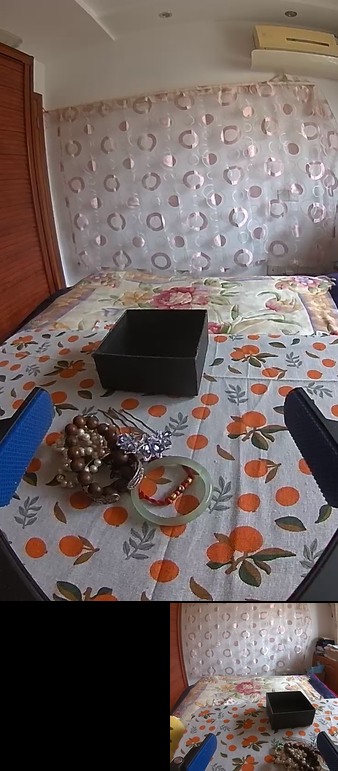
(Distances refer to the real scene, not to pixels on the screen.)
[INFO] spatial distance the point at [265, 669] to the point at [315, 663]: 3.2 ft.
[INFO] more distant: the point at [258, 720] or the point at [315, 663]: The point at [315, 663].
[INFO] the point at [265, 669] z-depth: 7.4 ft.
